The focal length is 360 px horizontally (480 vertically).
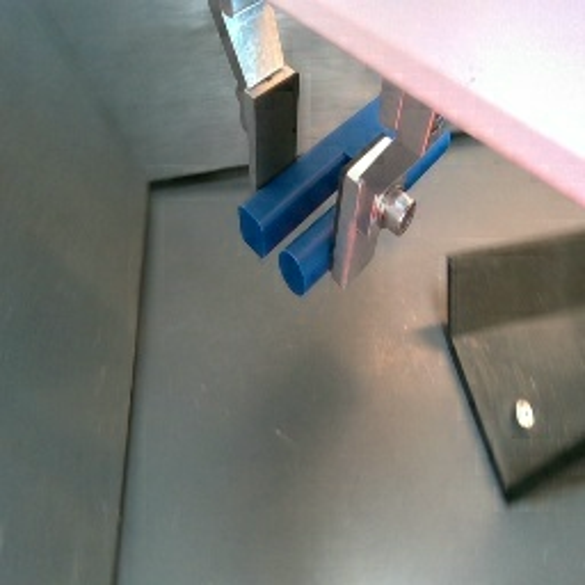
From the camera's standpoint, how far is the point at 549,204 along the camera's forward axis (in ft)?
0.947

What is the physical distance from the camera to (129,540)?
18.9 cm

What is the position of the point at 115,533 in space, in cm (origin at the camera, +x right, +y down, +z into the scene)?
(-8.8, 9.3, 18.4)

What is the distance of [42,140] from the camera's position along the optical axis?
23.4cm

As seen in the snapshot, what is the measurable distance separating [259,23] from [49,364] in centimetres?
16.5

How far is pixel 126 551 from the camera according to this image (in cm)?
18.7

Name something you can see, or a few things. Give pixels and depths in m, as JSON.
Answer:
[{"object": "floor", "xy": [211, 366], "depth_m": 0.233}]

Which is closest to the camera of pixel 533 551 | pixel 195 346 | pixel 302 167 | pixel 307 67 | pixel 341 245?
pixel 341 245

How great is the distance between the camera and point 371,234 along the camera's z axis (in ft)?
0.426

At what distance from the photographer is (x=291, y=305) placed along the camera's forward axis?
0.253 meters

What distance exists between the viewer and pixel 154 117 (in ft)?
0.959

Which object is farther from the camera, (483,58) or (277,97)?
(277,97)

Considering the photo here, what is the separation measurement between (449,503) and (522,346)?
9.3 cm

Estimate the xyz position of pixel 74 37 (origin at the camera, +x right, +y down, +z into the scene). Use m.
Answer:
(-0.167, -0.152, 0.279)

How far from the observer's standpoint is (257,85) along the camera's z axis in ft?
0.444

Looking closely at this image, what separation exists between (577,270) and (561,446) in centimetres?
9.0

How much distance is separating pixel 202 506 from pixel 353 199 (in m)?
0.152

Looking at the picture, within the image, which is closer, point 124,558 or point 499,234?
point 124,558
